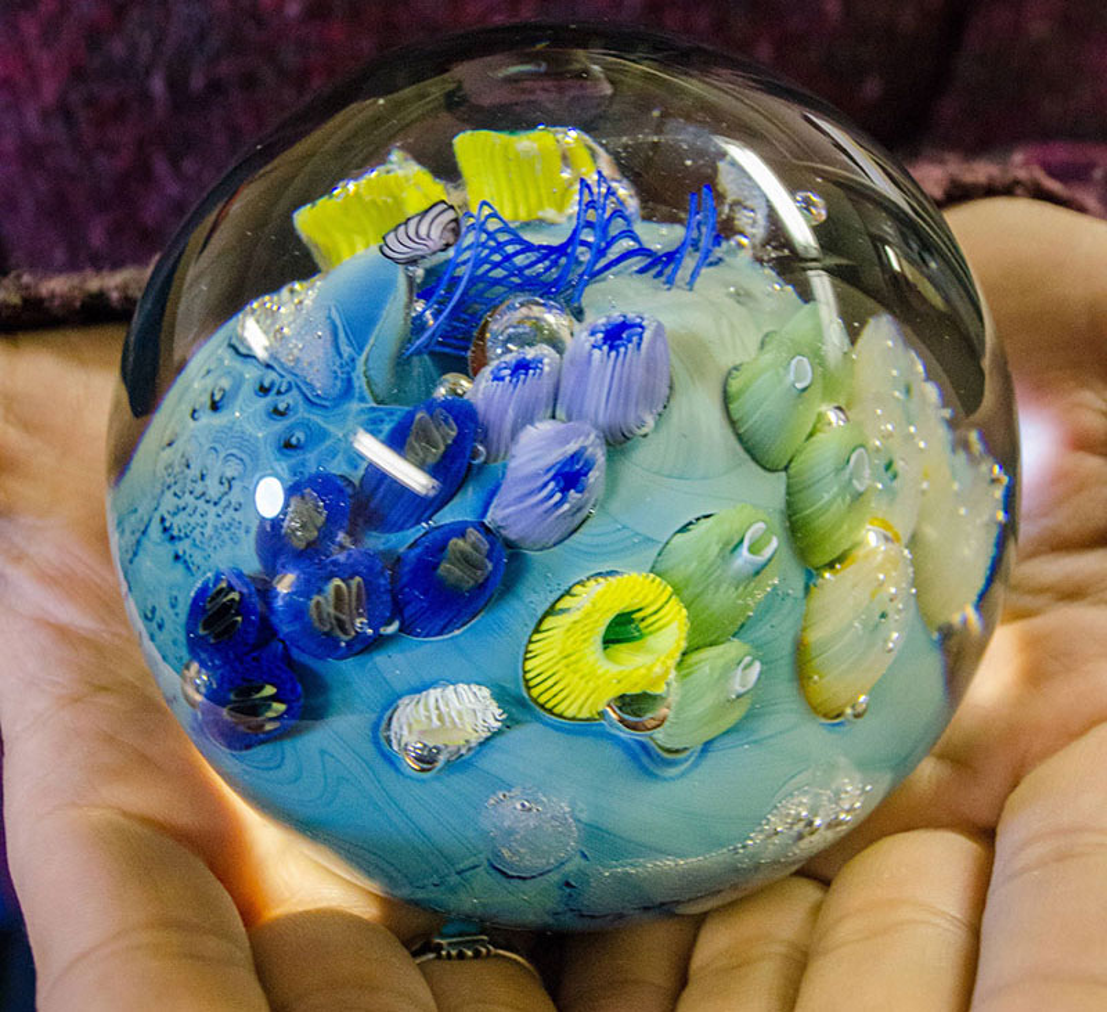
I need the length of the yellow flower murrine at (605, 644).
1.7 cm end to end.
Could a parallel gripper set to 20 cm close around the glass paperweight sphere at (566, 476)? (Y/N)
Y
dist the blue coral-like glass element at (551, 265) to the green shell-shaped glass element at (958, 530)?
Just about 5.4 cm.
